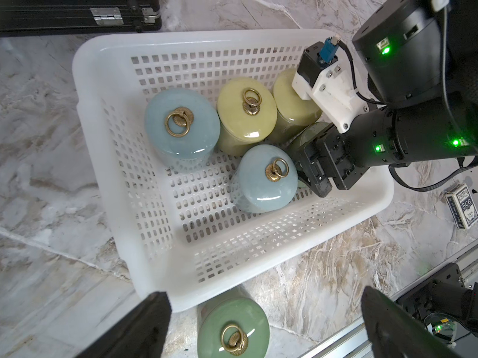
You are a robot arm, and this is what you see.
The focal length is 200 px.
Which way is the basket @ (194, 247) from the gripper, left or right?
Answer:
Left
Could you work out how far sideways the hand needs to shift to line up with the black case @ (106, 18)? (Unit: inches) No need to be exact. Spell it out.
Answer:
Eight inches to the left
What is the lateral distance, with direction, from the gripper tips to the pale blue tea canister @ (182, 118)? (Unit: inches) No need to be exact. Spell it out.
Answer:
Three inches to the left
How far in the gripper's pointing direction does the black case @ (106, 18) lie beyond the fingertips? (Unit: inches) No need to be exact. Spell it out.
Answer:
Eleven inches
